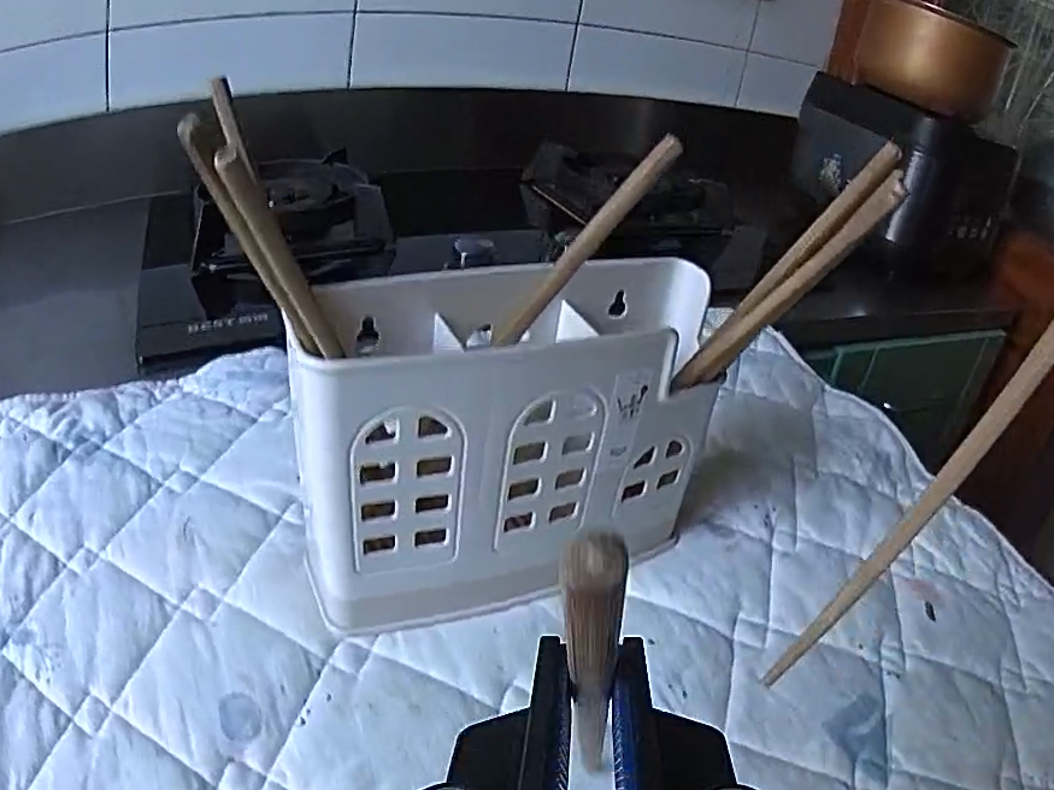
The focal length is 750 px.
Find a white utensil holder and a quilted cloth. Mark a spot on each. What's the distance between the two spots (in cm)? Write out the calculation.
White utensil holder: at (448, 461), depth ≈ 28.5 cm
Quilted cloth: at (74, 668), depth ≈ 26.8 cm
Gap across the image ≈ 20.2 cm
Depth gap = 28.5 − 26.8 = 1.7 cm
Distance = √(gap across the image² + depth gap²) = √(20.2² + 1.7²) = 20.3 cm
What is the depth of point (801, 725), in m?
0.32
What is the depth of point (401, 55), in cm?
86.8
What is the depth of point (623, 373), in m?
0.30
